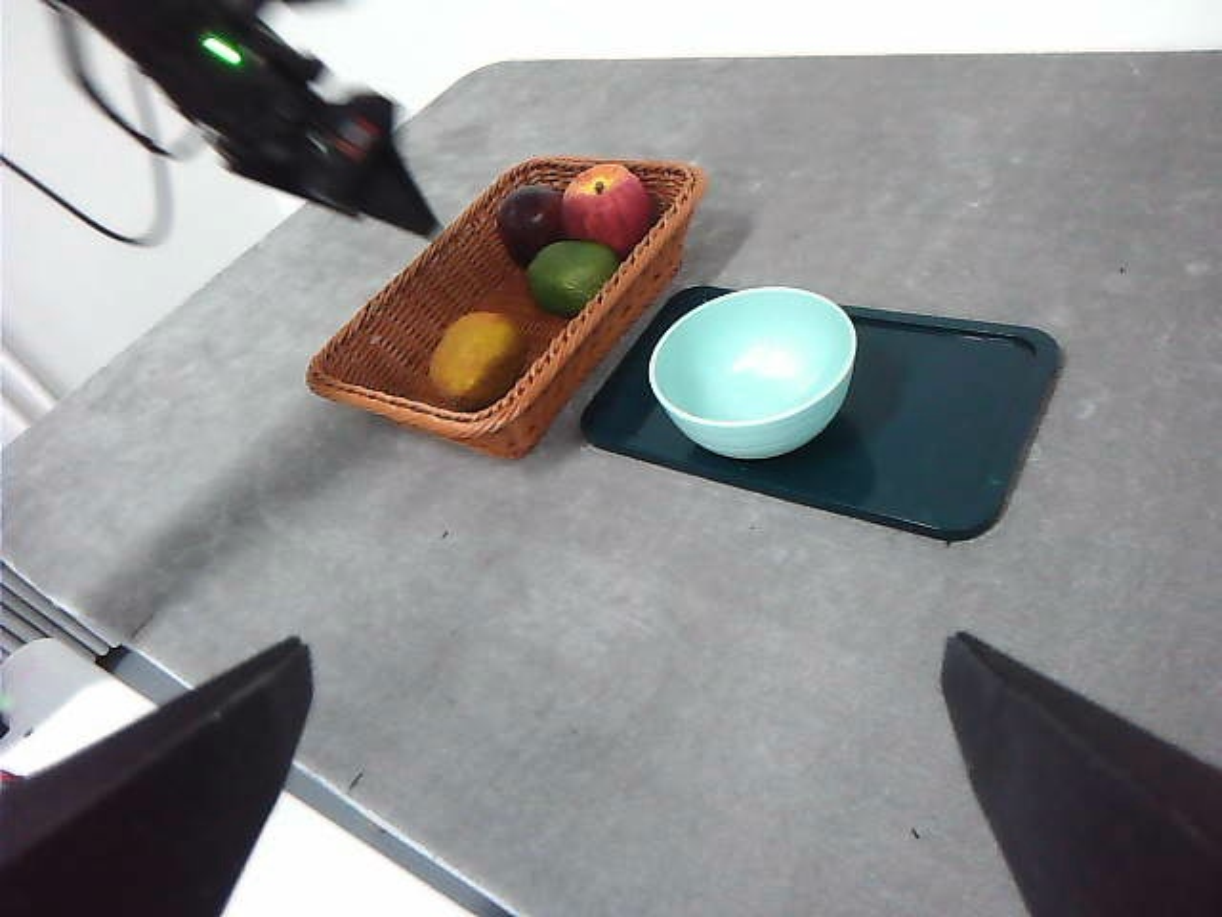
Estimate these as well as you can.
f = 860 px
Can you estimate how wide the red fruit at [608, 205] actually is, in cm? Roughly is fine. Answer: About 7cm.
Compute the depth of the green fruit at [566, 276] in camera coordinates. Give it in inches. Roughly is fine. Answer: About 24in from the camera.
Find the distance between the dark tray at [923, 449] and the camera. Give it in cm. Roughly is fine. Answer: Close to 49cm.
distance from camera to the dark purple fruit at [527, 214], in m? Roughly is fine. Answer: 0.67m.
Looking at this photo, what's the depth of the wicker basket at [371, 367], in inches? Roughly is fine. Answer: Roughly 25in from the viewpoint.
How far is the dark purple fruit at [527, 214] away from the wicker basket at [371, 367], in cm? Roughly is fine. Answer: Close to 17cm.
